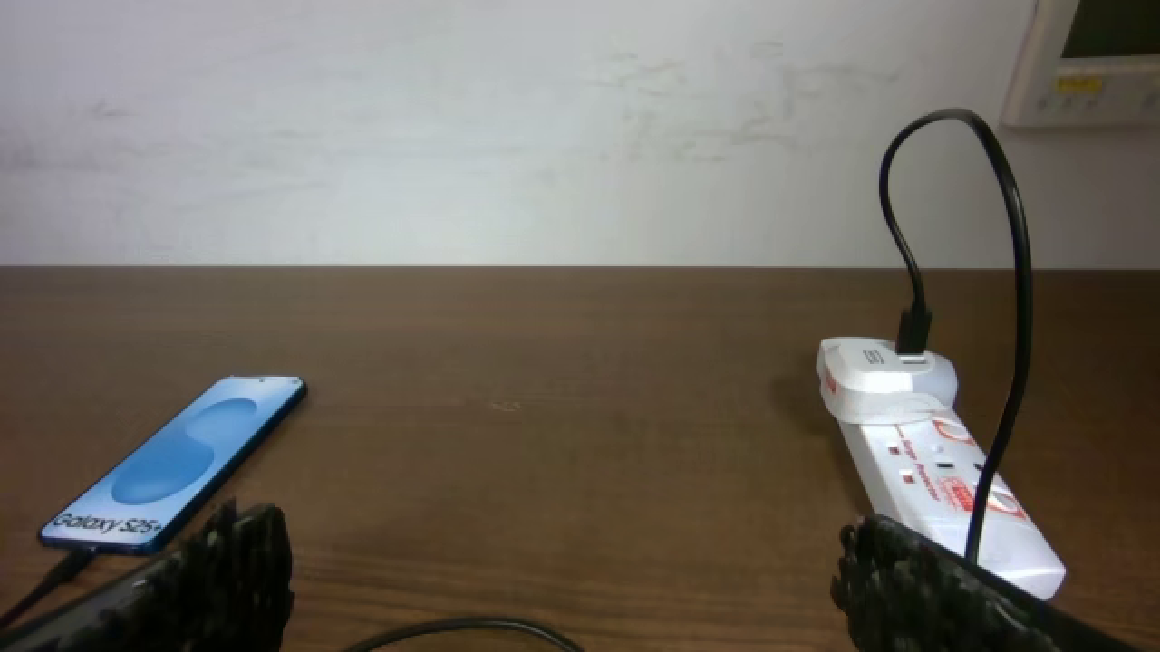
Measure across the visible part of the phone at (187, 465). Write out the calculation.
Actual span ≈ 16.0 cm
Edges: (89, 547), (294, 377)
Span in the image = √((294 − 89)² + (547 − 377)²) = 266 px
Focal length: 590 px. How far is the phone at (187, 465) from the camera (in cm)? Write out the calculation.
Distance from the camera = focal length × actual span ÷ span in the image = 590 × 16.0 ÷ 266 = 35.5 cm
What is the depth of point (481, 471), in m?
0.360
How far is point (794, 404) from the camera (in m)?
0.407
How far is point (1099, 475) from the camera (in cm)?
33.7
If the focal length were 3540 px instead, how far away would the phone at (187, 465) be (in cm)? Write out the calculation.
Distance from the camera = focal length × actual span ÷ span in the image = 3540 × 16.0 ÷ 266 = 212.9 cm
